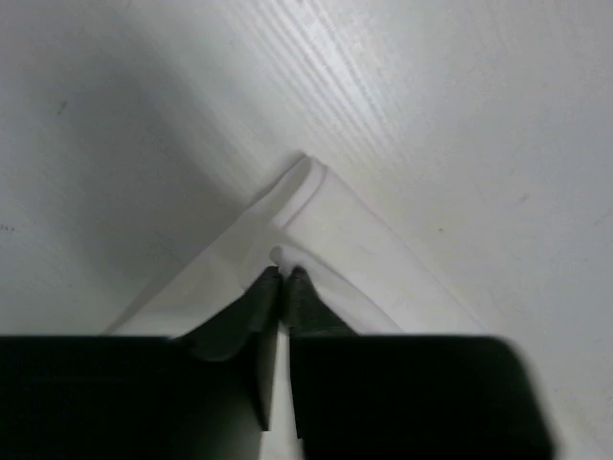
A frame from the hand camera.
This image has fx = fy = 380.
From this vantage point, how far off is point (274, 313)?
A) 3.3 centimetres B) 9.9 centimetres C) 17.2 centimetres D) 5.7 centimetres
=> B) 9.9 centimetres
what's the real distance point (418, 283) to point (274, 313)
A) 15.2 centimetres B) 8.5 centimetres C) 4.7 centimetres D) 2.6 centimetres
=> A) 15.2 centimetres
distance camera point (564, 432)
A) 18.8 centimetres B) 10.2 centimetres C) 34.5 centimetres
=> C) 34.5 centimetres
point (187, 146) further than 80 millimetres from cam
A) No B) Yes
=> B) Yes
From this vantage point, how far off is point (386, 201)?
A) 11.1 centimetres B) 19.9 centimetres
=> B) 19.9 centimetres
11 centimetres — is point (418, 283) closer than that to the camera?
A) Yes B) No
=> B) No
